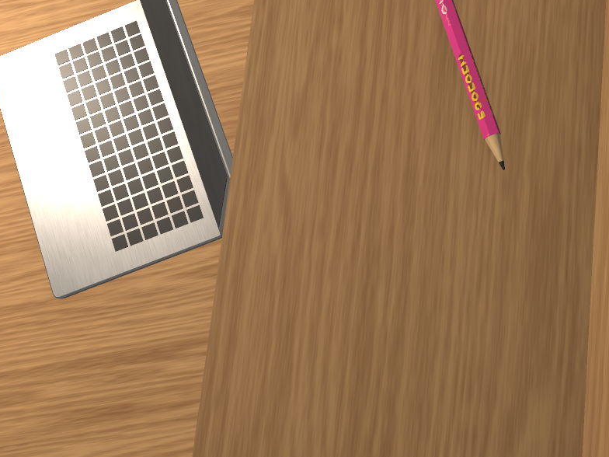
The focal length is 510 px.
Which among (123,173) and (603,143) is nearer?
(603,143)

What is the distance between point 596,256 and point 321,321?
14.8 cm

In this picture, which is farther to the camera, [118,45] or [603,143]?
[118,45]

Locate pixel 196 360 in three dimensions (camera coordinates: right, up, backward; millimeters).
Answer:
(-123, -150, -579)

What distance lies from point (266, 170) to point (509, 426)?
0.620 ft

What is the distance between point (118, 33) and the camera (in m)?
0.626

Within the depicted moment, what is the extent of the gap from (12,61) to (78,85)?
9.6 cm

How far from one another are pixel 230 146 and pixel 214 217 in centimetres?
8.9

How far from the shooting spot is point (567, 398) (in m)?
0.262

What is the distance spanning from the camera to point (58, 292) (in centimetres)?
59.3

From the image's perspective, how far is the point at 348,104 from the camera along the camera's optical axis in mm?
293

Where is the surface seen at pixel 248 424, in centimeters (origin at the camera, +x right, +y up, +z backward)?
(-3.1, -10.7, -27.6)

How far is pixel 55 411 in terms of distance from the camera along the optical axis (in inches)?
23.13

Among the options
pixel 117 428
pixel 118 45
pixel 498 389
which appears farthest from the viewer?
pixel 118 45

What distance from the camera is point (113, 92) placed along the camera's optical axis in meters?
0.618

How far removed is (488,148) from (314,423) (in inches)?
7.00

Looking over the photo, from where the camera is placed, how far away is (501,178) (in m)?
0.279

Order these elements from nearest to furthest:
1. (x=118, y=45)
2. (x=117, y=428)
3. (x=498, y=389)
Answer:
(x=498, y=389), (x=117, y=428), (x=118, y=45)

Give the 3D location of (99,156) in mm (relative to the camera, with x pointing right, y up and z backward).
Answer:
(-246, 86, -608)

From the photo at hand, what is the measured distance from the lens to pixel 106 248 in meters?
0.594

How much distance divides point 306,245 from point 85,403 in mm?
437

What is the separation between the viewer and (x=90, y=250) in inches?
23.43
